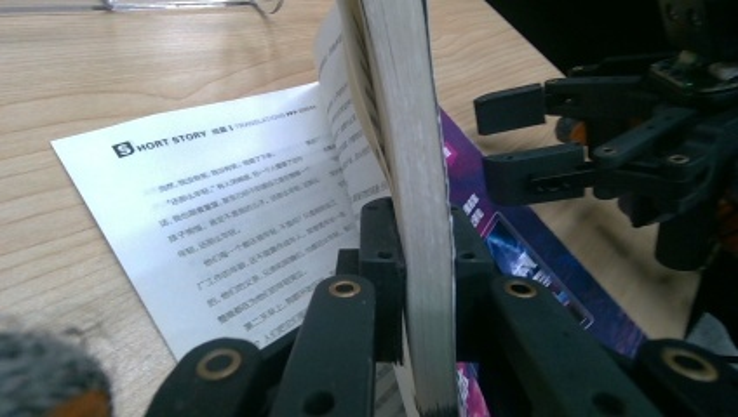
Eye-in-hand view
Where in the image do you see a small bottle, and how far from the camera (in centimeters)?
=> Not in this picture.
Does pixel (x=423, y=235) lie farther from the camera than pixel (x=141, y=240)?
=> No.
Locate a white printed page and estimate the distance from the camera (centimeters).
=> (x=216, y=216), 14.5 centimeters
